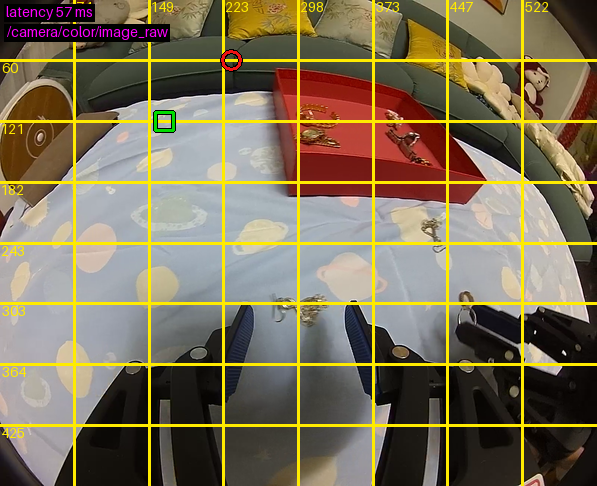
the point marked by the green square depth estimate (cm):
24
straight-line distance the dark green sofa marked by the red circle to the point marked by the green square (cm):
61
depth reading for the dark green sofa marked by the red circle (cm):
59
